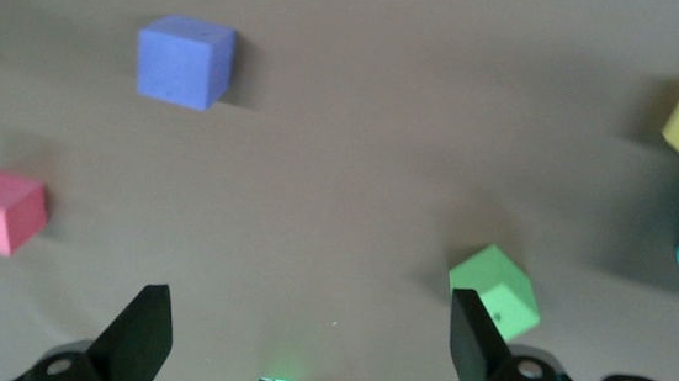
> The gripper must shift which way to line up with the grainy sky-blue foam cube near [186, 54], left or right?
left
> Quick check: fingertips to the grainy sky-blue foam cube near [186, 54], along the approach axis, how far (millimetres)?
245 mm
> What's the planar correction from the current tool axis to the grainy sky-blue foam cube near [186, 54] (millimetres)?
left 120 mm, then up 91 mm
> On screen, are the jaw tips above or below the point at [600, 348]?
above
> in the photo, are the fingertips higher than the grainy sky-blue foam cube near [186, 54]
no
